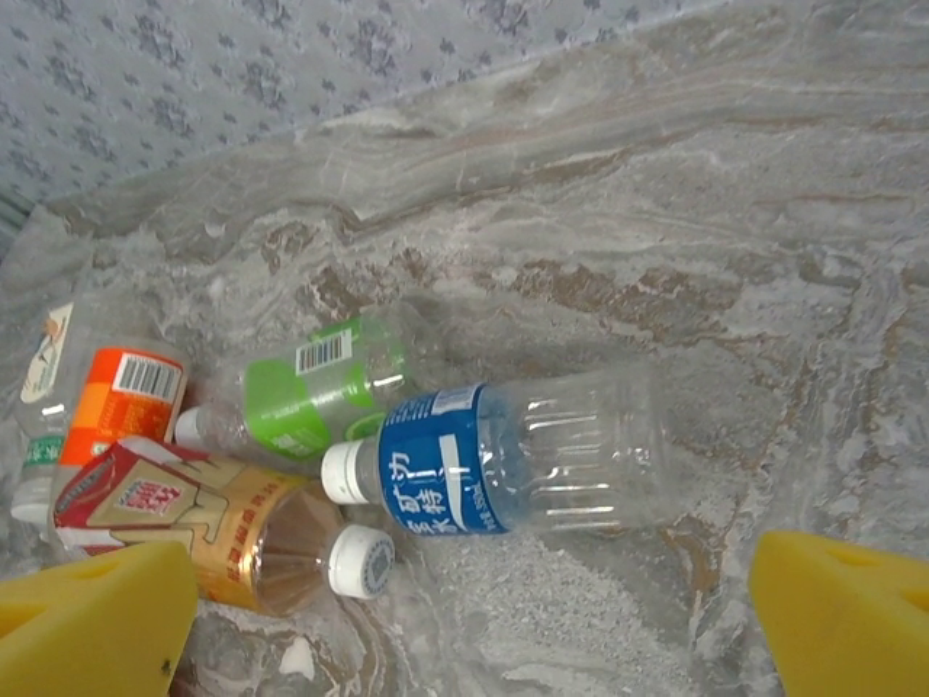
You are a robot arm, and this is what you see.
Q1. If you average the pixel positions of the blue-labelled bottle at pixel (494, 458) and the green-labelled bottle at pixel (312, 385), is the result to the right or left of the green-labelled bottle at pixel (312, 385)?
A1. right

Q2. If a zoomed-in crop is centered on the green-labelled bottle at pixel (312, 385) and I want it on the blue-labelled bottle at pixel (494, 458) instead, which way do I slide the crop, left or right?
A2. right

